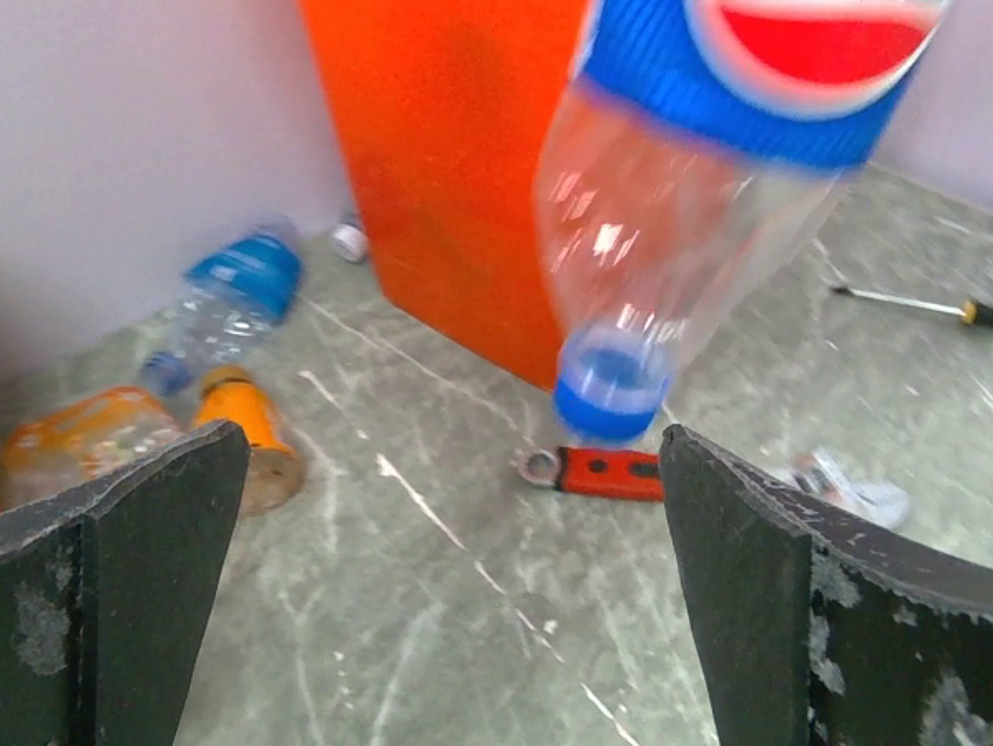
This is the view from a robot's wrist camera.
In which lateral direction, left or right, does the small orange bottle at (239, 389) sit relative to the gripper?
=> left
Determine the axial distance between the fingertips and the small orange bottle at (239, 389).
=> 0.224 metres
